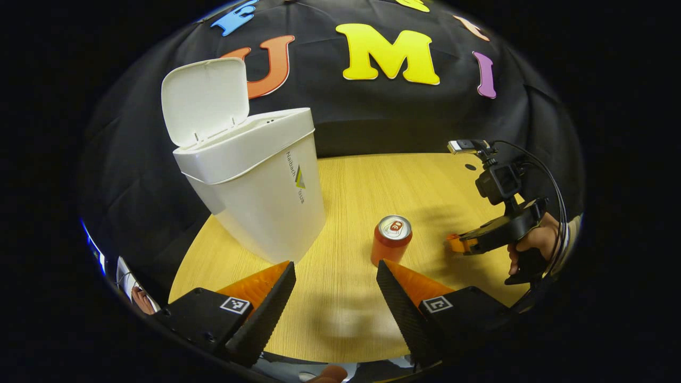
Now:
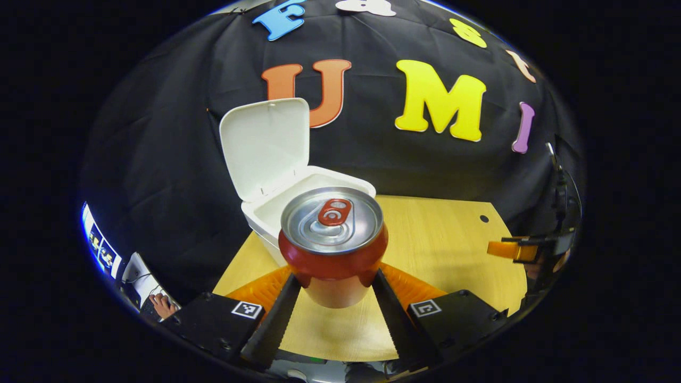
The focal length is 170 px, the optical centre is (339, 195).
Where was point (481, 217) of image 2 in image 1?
[467, 166]
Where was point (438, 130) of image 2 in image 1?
[390, 76]
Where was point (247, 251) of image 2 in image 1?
[208, 231]
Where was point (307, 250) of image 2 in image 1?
moved
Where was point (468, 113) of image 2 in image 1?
[418, 59]
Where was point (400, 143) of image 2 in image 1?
[352, 93]
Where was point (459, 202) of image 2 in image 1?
[438, 156]
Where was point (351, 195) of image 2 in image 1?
moved
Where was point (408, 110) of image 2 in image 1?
[354, 62]
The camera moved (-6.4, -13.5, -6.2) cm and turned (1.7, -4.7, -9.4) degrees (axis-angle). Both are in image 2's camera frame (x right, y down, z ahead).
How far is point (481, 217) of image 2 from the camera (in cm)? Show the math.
In image 1: (467, 166)
Lens distortion: too large to triangulate
Estimated depth ~ 55.6 cm
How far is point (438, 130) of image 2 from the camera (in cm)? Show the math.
In image 1: (390, 76)
Lens distortion: too large to triangulate
Estimated depth ~ 44.1 cm
